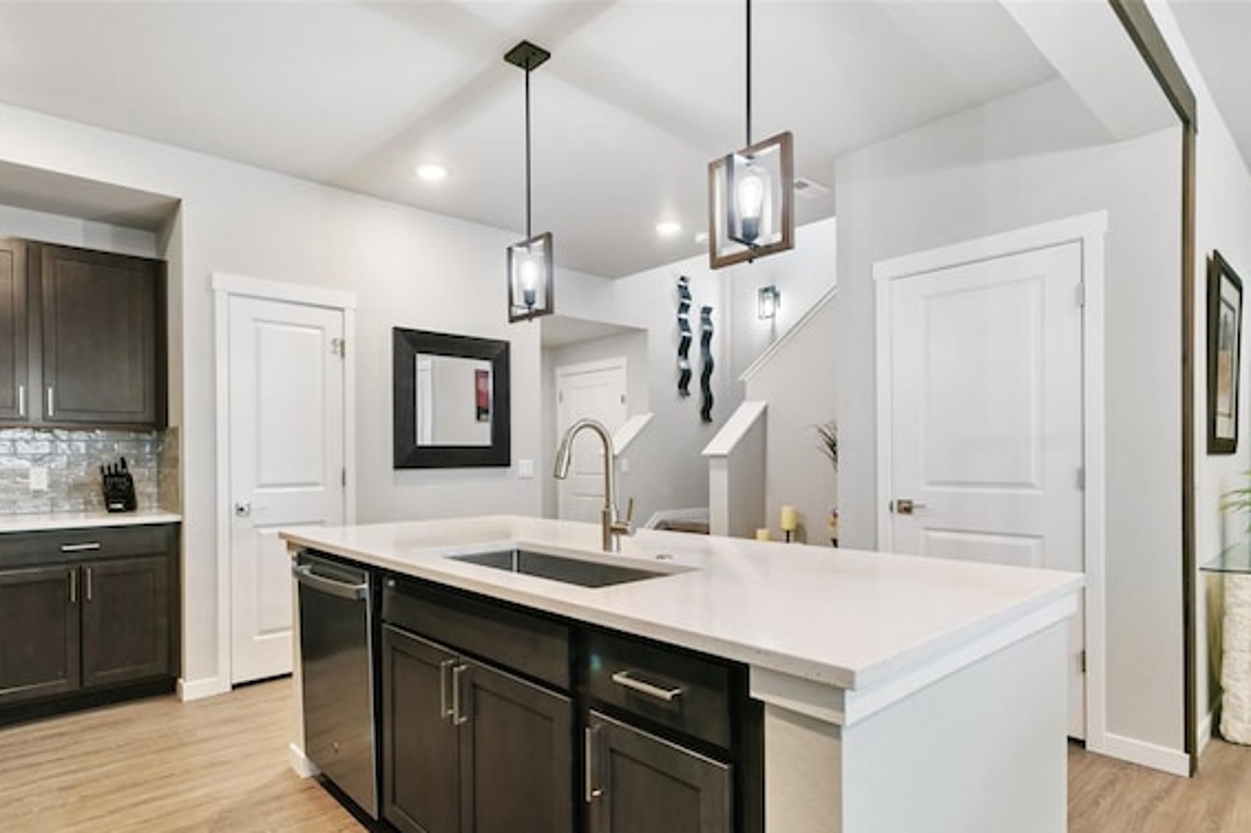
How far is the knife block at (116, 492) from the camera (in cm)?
380.5
